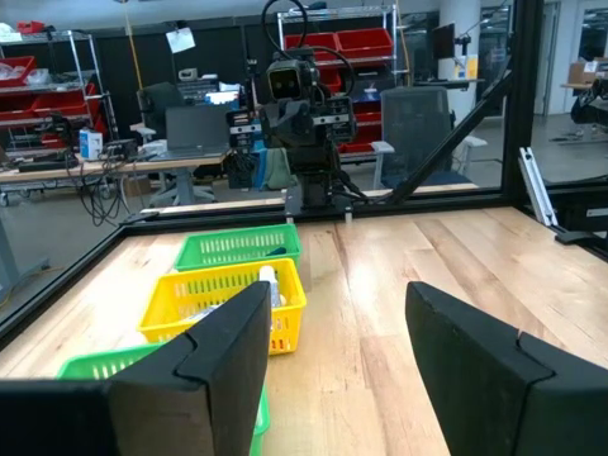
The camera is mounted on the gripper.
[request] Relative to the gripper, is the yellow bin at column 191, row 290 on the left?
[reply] Yes.
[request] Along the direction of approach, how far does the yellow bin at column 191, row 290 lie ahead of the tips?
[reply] 31cm.
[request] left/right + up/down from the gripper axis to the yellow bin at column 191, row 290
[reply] Left 14cm / down 16cm.
